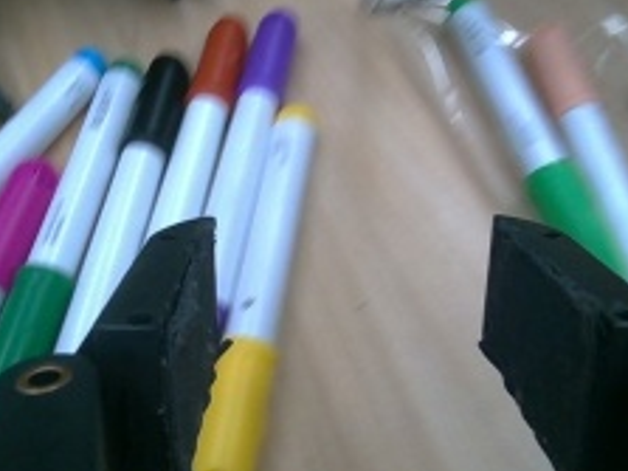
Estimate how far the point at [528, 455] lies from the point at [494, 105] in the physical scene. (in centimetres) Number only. 12.2
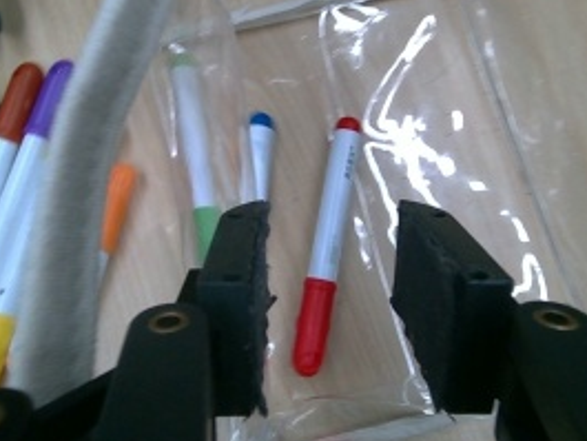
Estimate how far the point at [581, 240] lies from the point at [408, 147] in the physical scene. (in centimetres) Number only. 11.1
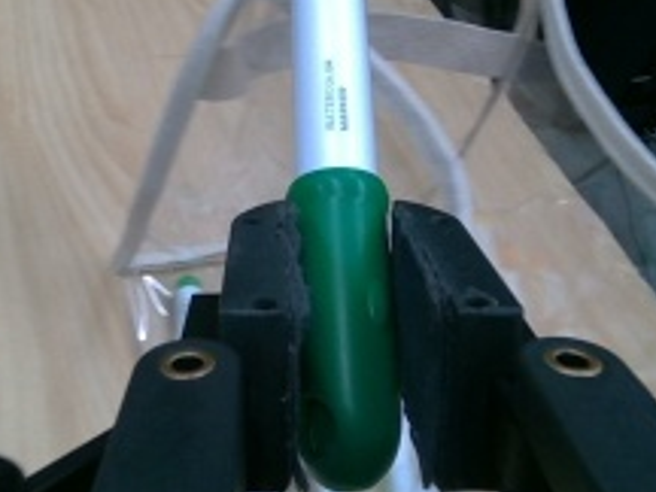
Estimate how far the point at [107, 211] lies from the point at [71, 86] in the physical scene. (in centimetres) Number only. 10.9
